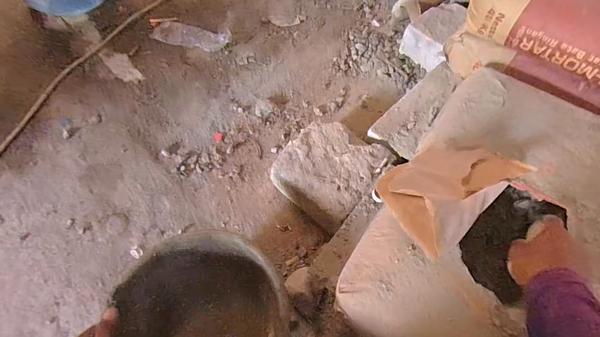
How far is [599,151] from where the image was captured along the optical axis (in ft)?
1.77

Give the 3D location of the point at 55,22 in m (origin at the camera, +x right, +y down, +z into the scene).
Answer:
(-0.672, -0.401, 0.900)

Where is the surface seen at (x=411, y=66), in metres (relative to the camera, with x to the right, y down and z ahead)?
(0.311, -0.284, 0.912)

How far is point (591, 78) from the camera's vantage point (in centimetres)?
60.8

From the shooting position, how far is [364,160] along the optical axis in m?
0.66

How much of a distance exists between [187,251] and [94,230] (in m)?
0.28

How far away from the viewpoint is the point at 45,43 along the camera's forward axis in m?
0.88

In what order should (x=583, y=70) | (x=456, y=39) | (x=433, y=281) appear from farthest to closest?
(x=456, y=39), (x=583, y=70), (x=433, y=281)

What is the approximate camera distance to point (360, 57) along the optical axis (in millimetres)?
931

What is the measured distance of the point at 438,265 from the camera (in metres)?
0.41

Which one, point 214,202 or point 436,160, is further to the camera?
point 214,202

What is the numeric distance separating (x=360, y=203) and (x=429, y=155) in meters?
0.16

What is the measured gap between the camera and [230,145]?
0.78m

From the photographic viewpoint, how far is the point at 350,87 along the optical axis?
884mm

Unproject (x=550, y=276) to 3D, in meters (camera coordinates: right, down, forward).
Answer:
(0.264, 0.114, 0.345)

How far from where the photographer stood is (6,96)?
2.692 ft

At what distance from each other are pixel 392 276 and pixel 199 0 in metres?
0.99

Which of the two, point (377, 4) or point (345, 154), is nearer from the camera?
point (345, 154)

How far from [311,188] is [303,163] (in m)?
0.06

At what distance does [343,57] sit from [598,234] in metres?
0.69

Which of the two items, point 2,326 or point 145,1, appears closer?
point 2,326

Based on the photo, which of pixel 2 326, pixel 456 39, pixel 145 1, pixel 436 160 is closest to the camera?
pixel 436 160
